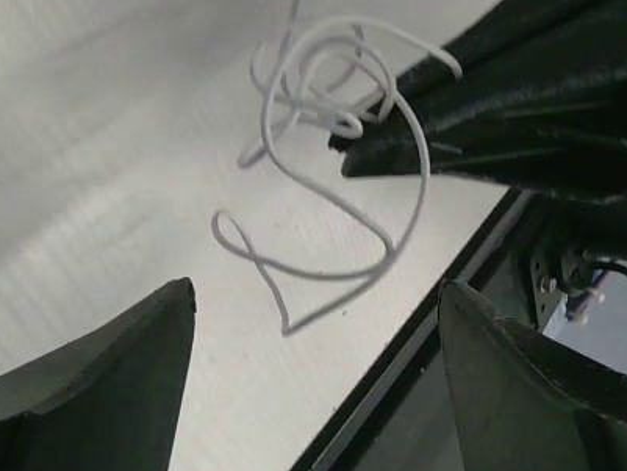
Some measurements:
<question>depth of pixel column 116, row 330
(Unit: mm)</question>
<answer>Approx. 109 millimeters</answer>
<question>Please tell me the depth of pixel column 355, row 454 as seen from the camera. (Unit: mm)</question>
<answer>Approx. 314 millimeters</answer>
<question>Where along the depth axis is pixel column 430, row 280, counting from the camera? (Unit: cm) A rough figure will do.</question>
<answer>Approx. 34 centimeters</answer>
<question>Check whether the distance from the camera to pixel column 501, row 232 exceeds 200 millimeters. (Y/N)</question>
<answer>Y</answer>
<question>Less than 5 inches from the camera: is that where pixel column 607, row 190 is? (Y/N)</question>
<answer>N</answer>
